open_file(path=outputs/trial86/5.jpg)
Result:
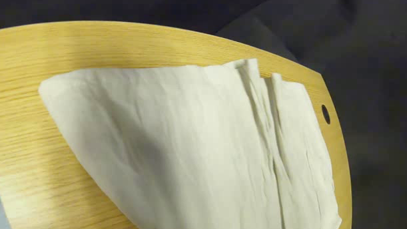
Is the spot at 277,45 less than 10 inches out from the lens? no
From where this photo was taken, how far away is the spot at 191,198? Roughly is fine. Approximately 6 inches.
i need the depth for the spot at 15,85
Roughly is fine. Somewhere near 5 inches.
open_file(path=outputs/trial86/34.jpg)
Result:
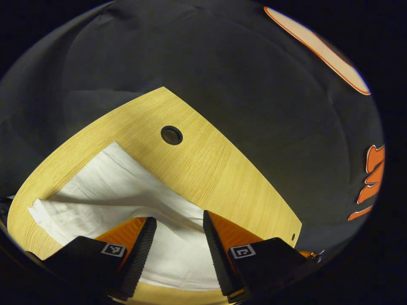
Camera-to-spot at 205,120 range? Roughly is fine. It's 16 inches away.
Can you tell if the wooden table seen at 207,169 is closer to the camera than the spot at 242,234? no
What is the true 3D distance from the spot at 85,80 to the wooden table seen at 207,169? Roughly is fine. Best guess: 17 inches.
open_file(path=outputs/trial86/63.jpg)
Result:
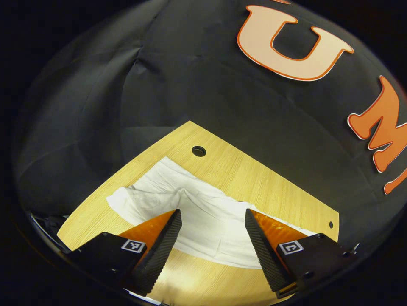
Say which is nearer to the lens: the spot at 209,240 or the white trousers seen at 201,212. The spot at 209,240 is closer to the camera.
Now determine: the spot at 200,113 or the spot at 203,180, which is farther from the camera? The more distant is the spot at 200,113.
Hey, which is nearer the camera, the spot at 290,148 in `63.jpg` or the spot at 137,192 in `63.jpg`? Should be the spot at 137,192 in `63.jpg`.
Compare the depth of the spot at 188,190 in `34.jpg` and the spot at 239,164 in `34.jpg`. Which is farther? It's the spot at 239,164 in `34.jpg`.
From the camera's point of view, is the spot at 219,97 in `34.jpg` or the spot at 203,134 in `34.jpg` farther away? The spot at 203,134 in `34.jpg` is more distant.
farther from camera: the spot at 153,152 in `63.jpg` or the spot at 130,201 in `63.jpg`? Probably the spot at 153,152 in `63.jpg`.
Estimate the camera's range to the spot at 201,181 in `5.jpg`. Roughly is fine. About 7 inches.
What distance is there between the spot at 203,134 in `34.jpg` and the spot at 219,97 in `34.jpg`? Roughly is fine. Approximately 5 inches.
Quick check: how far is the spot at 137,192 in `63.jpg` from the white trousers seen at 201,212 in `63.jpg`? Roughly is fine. Looks like 7 inches.
